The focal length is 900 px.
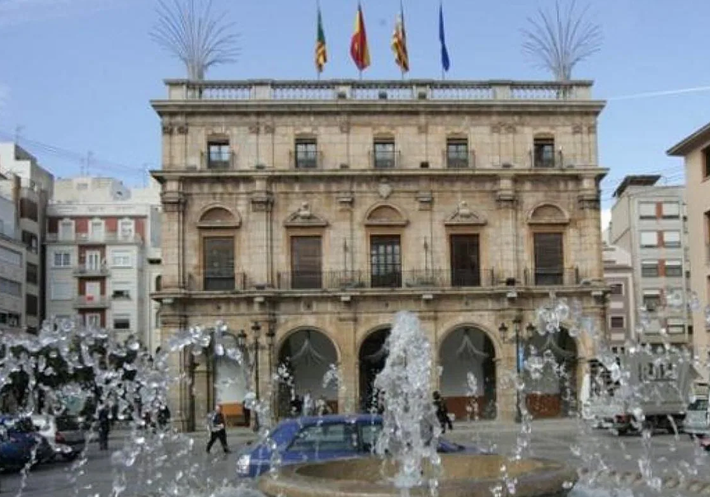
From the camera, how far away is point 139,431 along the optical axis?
32517 mm

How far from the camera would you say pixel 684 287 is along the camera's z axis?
61.0m

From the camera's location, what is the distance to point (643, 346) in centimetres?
3497

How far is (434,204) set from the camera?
36446 mm

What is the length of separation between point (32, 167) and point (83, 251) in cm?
783

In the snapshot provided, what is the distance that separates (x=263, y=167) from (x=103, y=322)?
30.1 m

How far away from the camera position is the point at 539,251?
3656 centimetres

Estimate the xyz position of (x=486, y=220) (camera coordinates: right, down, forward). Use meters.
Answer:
(5.29, -1.13, 36.43)

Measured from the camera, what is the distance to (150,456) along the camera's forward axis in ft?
84.6

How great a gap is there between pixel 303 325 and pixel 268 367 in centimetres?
215

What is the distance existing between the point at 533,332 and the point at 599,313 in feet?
8.73

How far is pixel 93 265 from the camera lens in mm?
61357

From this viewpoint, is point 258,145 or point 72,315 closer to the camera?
point 258,145

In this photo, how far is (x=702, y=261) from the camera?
122 feet

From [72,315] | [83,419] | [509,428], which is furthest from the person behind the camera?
[72,315]

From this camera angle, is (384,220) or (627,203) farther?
(627,203)

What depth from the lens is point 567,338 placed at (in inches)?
1489

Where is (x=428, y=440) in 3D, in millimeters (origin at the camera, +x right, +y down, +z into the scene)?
(1012, 2654, 12434)

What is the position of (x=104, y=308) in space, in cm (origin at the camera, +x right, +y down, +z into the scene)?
(-1708, 411, 6134)

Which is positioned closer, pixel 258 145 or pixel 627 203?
pixel 258 145

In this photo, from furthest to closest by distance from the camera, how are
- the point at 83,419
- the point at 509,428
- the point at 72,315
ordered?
the point at 72,315
the point at 509,428
the point at 83,419

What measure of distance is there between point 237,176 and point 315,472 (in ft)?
90.1

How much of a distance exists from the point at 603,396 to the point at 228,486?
76.3 ft
